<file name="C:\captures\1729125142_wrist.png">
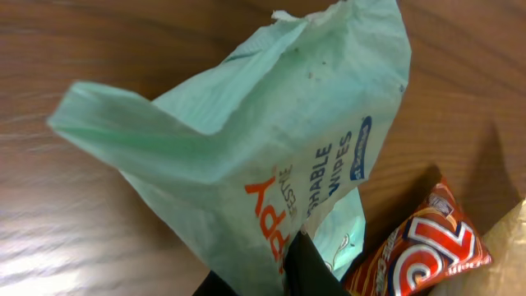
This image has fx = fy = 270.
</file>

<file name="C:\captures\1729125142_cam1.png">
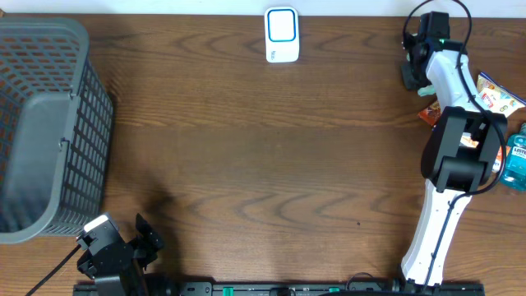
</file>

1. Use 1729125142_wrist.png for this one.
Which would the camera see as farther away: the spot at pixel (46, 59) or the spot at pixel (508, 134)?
spot at pixel (508, 134)
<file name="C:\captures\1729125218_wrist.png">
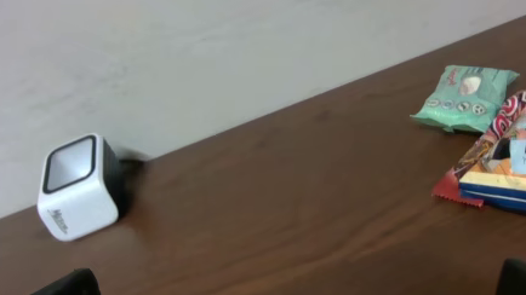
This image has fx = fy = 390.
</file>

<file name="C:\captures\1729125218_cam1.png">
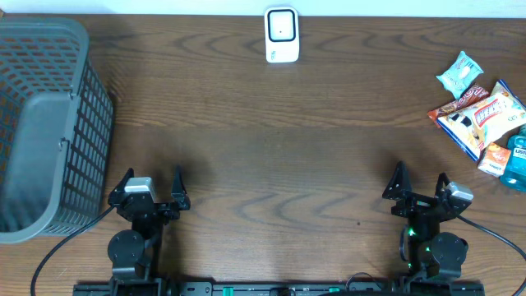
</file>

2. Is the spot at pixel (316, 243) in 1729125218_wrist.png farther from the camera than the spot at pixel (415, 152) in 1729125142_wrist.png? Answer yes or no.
yes
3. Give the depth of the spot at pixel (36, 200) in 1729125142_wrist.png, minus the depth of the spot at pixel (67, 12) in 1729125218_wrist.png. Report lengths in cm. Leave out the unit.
-44.1
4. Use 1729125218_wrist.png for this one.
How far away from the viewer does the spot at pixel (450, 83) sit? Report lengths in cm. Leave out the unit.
42.6
